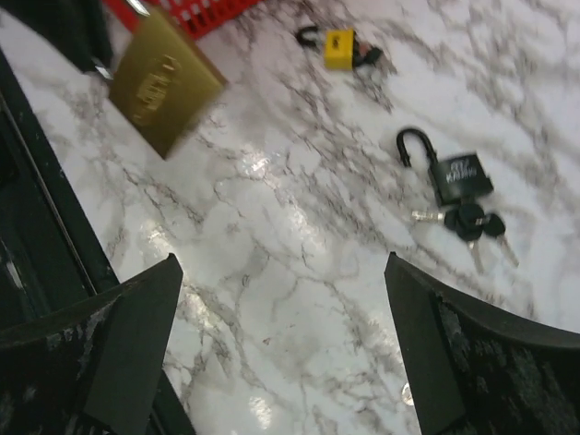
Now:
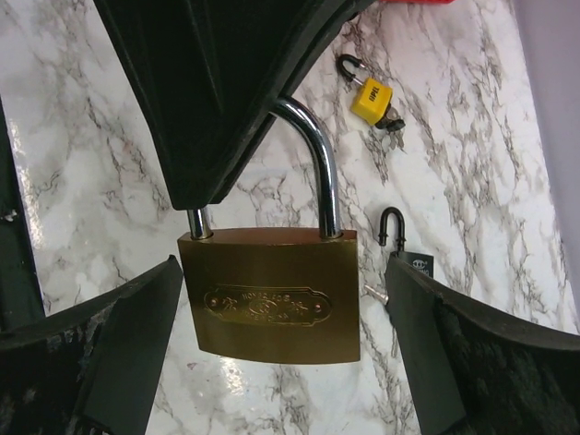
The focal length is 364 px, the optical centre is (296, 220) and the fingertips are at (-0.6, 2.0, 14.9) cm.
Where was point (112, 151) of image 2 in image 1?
[149, 196]
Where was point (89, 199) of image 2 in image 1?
[146, 237]
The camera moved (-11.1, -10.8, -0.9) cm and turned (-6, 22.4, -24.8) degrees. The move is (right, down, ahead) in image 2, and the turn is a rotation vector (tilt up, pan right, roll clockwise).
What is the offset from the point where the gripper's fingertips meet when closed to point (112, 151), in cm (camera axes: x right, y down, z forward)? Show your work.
In image 1: (149, 196)
Lens distortion: small
Corrected for the turn = (149, 196) rotated by (6, -22.4, 24.8) degrees = (-17, 30)
Disparity in x = -17 − 112 = -129 px
Pixels from centre = -17 − 296 = -313 px
Depth = (focal length × move right − pixels from centre × move ahead) ÷ disparity = (364 × (-11.1) − (-313) × (-0.9)) ÷ (-129) = (-4040.4 − 281.7) ÷ (-129) = -4322.1 ÷ (-129) = 33.5 cm
Right of the camera ≈ -17.2 cm
Down from the camera ≈ -6.5 cm
From the fingertips = (right, down, depth) − fingertips = (-17.2, -6.5, 33.5) − (-0.6, 2.0, 14.9) = (-16.6, -8.5, 18.6) cm
If I closed now, would that point be between the fingertips? no
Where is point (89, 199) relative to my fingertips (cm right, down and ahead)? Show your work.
In image 1: (146, 237)
Lens distortion: small
Corrected for the turn = (146, 237) rotated by (6, -22.4, 24.8) degrees = (-44, 77)
Disparity in x = -44 − 89 = -133 px
Pixels from centre = -44 − 296 = -340 px
Depth = (focal length × move right − pixels from centre × move ahead) ÷ disparity = (364 × (-11.1) − (-340) × (-0.9)) ÷ (-133) = (-4040.4 − 306) ÷ (-133) = -4346.4 ÷ (-133) = 32.7 cm
Right of the camera ≈ -18.8 cm
Down from the camera ≈ -1.9 cm
From the fingertips = (right, down, depth) − fingertips = (-18.8, -1.9, 32.7) − (-0.6, 2.0, 14.9) = (-18.2, -3.9, 17.8) cm
If I closed now, would that point be between the fingertips? no
